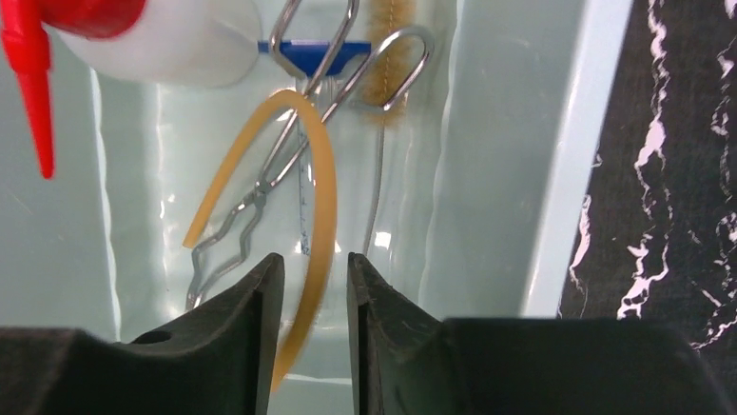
toward the brush at x=382, y=81, the camera-relative depth direction for the lid at x=91, y=9: farther
Along the camera's depth axis, the squeeze bottle at x=153, y=30 relative to the amber rubber tubing at x=284, y=99 is closer.
The side of the image the lid at x=91, y=9 must move toward to reach the amber rubber tubing at x=284, y=99 is the right.
